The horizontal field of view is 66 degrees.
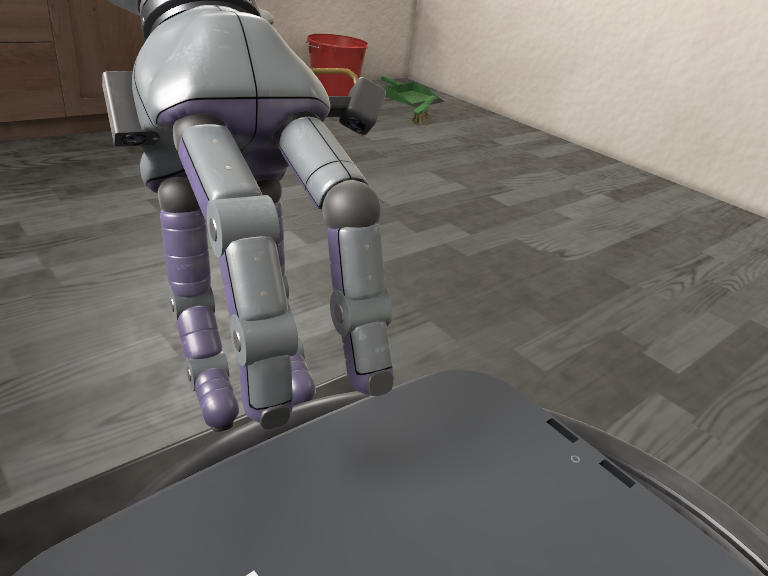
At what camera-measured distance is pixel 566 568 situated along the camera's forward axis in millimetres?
224

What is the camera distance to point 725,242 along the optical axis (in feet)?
6.34

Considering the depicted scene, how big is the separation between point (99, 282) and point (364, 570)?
126.1cm

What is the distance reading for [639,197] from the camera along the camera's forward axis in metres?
2.19

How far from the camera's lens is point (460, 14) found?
9.772 ft

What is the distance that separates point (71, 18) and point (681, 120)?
220.2 cm

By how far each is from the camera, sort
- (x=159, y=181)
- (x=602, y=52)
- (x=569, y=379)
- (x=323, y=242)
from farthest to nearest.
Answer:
(x=602, y=52) → (x=323, y=242) → (x=569, y=379) → (x=159, y=181)

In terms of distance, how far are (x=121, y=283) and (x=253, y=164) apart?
1144 mm

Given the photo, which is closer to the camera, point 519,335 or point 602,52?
point 519,335

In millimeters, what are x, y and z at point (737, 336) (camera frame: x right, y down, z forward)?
(869, 119, 1446)

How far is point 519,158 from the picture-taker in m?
2.40

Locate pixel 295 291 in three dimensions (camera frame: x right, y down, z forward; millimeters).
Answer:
(-206, 8, 1370)

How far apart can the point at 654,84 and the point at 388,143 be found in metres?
1.09

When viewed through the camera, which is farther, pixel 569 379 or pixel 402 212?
pixel 402 212

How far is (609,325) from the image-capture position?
55.73 inches

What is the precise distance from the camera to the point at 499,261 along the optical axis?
5.325ft

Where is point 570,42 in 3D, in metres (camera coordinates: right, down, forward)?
(0.815, -1.073, 2.573)

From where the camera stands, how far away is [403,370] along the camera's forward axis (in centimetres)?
117.8

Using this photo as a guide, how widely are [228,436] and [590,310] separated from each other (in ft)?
4.36

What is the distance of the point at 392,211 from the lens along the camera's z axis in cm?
181.3

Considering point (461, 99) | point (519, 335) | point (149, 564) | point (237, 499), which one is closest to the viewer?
point (149, 564)

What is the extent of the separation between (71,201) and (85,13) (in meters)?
0.68

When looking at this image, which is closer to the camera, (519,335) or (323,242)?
(519,335)
